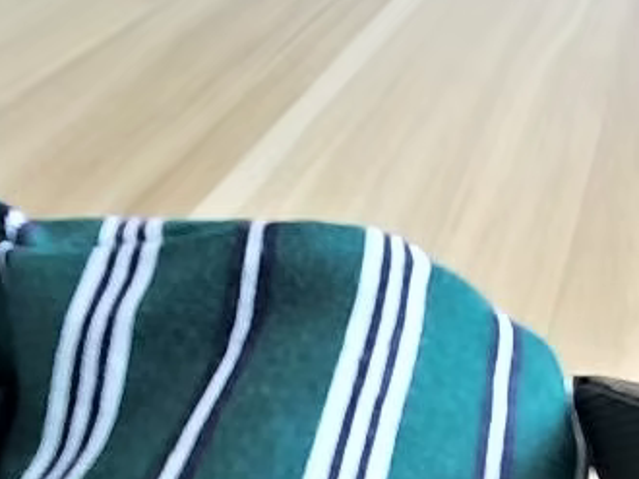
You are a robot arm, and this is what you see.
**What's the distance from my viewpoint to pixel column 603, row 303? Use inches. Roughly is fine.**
The camera is 7 in from pixel column 603, row 303.

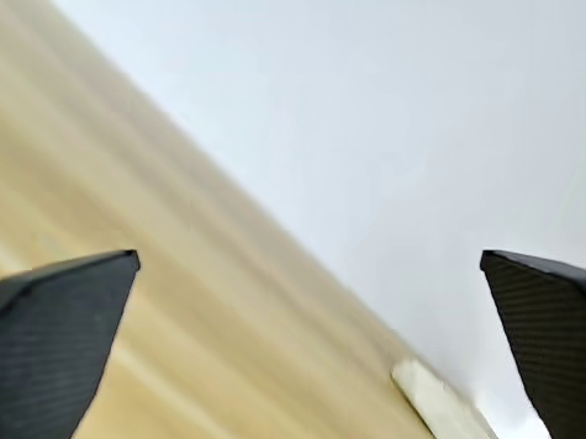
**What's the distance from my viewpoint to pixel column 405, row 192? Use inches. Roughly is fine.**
The camera is 22 in from pixel column 405, row 192.

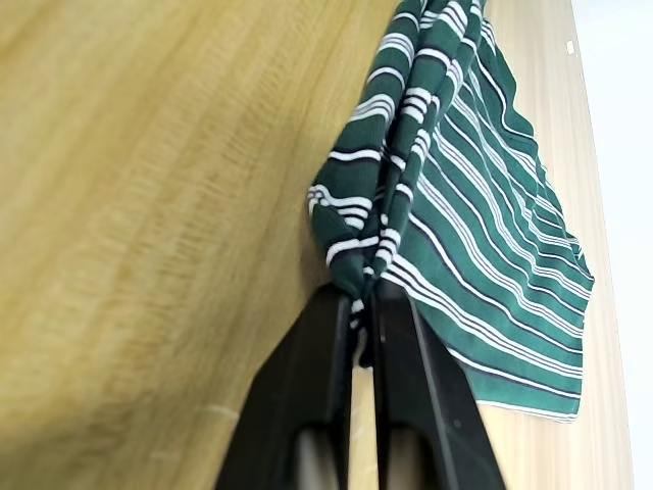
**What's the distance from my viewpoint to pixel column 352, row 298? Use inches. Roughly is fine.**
The camera is 3 in from pixel column 352, row 298.

